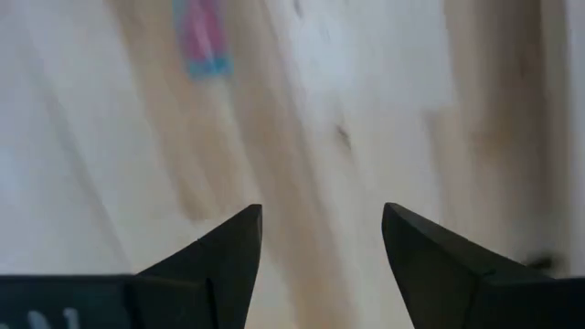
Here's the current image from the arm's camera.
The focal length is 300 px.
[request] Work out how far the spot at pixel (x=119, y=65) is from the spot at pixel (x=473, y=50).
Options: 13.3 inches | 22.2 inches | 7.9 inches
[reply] 7.9 inches
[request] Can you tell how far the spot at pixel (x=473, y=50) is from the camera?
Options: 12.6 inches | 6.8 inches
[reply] 6.8 inches
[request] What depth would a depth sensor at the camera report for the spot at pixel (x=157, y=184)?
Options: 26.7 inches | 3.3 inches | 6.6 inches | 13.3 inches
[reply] 6.6 inches
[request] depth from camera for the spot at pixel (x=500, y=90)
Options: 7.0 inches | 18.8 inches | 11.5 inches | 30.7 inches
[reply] 7.0 inches
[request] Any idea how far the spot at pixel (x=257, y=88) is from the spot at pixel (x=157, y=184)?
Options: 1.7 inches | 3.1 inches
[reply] 3.1 inches
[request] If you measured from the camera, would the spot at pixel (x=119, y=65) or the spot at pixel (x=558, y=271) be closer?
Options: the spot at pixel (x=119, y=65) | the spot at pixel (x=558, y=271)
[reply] the spot at pixel (x=119, y=65)
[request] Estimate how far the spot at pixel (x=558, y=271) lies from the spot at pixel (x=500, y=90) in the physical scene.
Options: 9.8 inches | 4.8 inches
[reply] 4.8 inches
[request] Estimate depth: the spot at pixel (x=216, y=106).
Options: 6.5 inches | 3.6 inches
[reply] 6.5 inches
